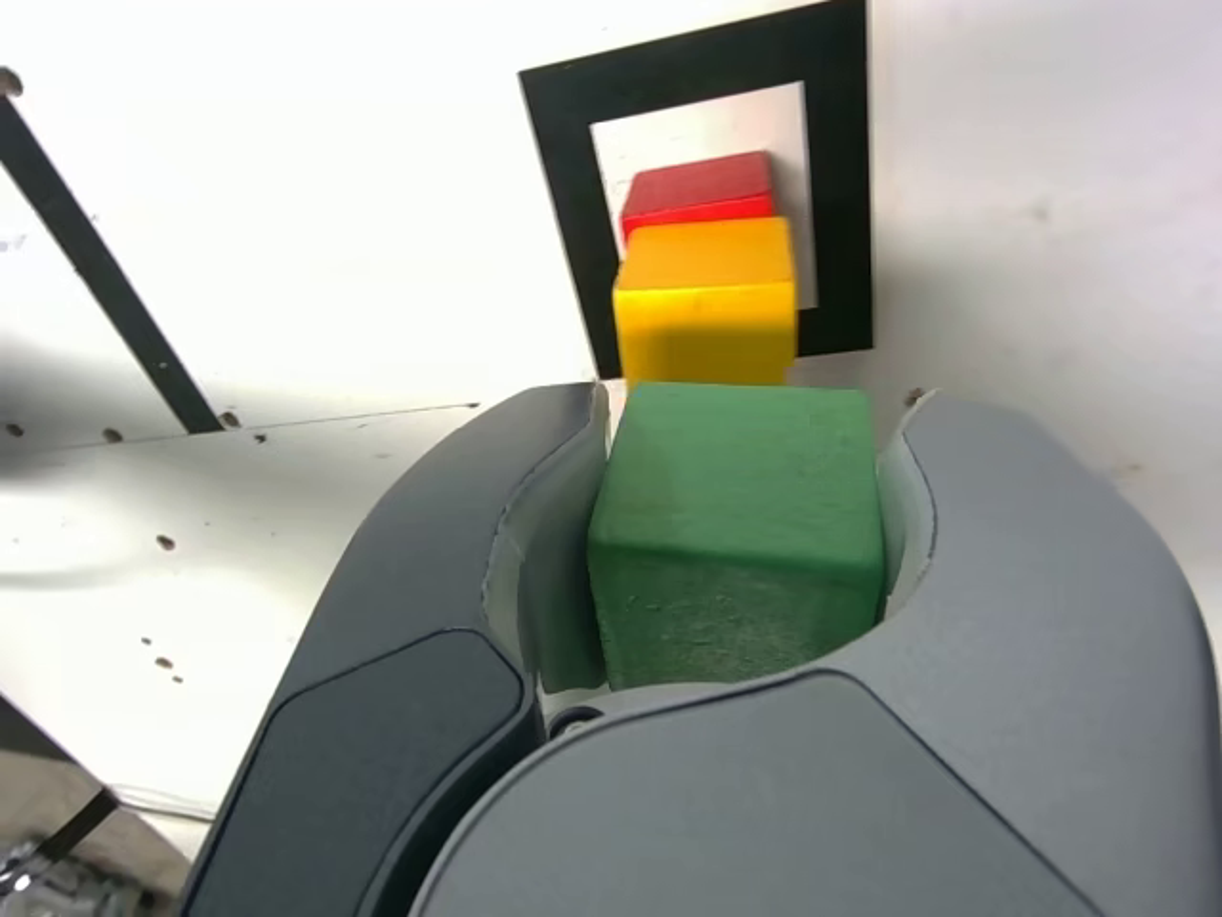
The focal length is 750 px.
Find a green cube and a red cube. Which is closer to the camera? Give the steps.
Green cube: at (736, 526), depth ≈ 10.5 cm
Red cube: at (732, 186), depth ≈ 19.8 cm
Compare the depths: 10.5 < 19.8
Closer to the camera: green cube
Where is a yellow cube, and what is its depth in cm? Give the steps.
Position in the image: (707, 306)
Edges: (613, 302), (795, 300)
Apparent size = √((795 - 613)² + (302 - 300)²) = 182 px
True size ≈ 4.0 cm
Depth = focal length × true size / apparent size = 750 × 4.0 / 182 = 16.5 cm
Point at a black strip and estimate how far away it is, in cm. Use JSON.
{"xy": [172, 381], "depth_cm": 30.8}
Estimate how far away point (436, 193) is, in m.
0.241
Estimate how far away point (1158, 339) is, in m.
0.234
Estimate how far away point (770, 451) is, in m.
0.114
